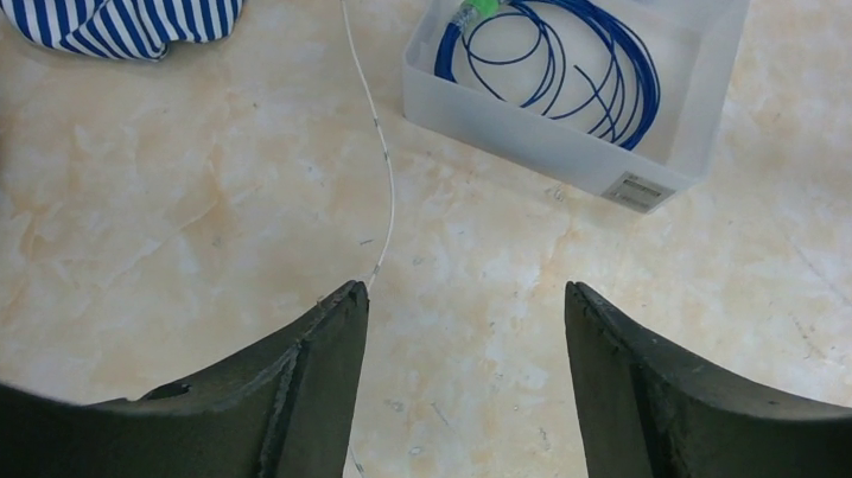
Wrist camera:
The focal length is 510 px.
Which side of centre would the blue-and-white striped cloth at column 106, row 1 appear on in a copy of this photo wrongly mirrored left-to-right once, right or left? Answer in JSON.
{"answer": "right"}
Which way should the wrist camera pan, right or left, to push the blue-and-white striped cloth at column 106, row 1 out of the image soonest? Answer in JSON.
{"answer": "right"}
